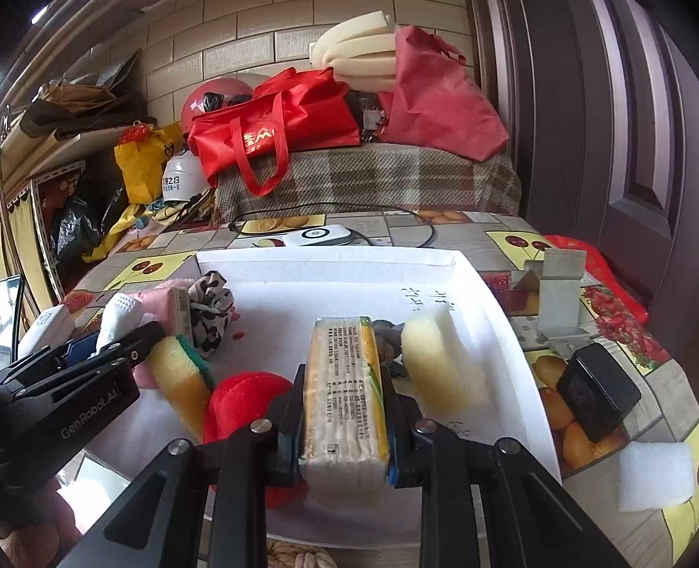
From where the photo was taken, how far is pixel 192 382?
11.9cm

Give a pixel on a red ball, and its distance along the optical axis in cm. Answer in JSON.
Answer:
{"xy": [242, 402], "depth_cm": 10.1}

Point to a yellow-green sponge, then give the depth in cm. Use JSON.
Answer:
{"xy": [183, 379], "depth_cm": 11.7}

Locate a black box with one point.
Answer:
[596,393]

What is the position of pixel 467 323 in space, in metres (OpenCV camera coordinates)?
(0.105, 0.033, 0.231)

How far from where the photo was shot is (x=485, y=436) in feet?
0.455

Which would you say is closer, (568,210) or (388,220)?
(388,220)

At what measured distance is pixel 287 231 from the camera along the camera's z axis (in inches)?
18.05

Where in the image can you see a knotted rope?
[306,565]

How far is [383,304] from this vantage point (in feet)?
0.850

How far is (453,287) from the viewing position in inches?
10.73

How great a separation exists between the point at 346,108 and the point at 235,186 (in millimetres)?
320

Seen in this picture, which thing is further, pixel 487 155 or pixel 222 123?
pixel 222 123

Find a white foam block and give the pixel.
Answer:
(656,475)

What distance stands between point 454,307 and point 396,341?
0.368 ft

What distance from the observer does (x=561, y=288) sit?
0.211 metres

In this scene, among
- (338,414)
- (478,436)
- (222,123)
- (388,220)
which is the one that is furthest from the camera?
(222,123)

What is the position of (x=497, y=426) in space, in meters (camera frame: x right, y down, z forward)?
(0.095, 0.088, 0.143)

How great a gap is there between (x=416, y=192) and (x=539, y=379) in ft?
1.598

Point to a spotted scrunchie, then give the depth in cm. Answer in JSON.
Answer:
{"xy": [210, 306], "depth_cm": 19.9}

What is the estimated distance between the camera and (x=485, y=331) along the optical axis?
19.8 cm

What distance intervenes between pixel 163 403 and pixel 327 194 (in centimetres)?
54.2

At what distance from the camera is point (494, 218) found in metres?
0.466
